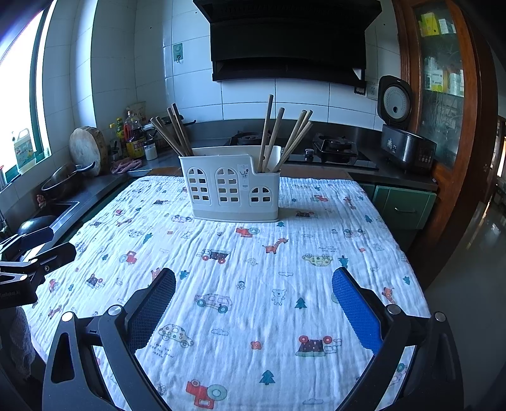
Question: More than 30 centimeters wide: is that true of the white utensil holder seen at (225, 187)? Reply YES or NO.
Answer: NO

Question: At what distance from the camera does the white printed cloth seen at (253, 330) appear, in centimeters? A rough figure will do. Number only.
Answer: 21

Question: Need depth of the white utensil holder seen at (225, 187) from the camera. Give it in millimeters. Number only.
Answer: 361

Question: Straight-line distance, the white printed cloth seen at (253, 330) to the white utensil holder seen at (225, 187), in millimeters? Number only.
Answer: 250

